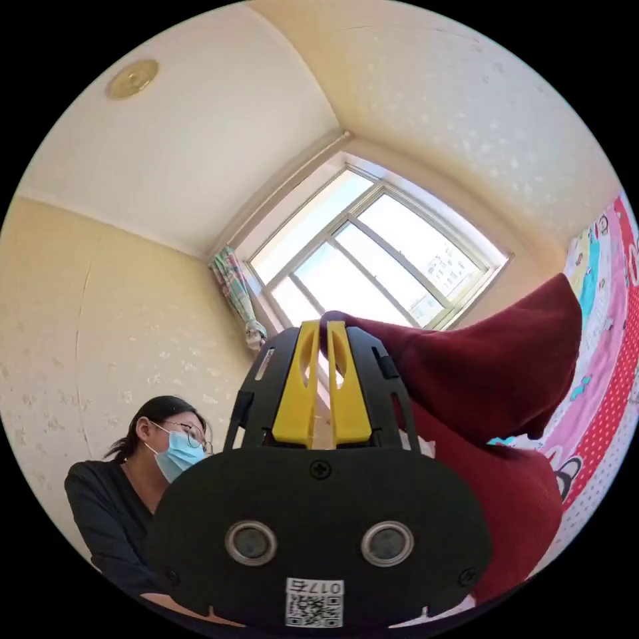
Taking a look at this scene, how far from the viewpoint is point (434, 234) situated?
1521 mm

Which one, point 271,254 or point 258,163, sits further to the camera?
point 271,254

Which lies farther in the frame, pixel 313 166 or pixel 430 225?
pixel 313 166

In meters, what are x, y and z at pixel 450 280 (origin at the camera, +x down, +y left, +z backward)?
(-0.424, -1.196, -1.445)

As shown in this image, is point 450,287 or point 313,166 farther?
point 313,166

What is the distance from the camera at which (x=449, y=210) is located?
123.6 cm

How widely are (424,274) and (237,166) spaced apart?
248.0 cm

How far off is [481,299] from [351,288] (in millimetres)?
1202

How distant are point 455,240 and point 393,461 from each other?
2.03 m

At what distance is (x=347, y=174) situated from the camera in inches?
84.76

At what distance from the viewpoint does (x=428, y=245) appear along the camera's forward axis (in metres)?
1.55

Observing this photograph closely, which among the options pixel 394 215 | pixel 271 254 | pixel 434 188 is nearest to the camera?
pixel 434 188

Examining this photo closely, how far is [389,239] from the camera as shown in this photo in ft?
5.72

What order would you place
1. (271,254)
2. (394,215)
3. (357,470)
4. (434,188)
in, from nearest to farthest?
(357,470) → (434,188) → (394,215) → (271,254)

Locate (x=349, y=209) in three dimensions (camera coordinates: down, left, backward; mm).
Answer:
(-1419, -345, -1994)

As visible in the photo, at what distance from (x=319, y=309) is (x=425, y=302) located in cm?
104.4

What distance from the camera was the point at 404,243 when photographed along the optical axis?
1.67 metres

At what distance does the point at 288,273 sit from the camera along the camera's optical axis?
2.24 meters

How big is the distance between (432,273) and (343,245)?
99.3cm

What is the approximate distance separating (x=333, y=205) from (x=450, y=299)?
72.96 inches

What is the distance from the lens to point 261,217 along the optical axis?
7.507 ft

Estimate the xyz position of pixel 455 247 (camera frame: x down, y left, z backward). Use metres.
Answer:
(-0.760, -1.292, -1.421)

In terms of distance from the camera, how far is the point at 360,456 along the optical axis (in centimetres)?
4.8
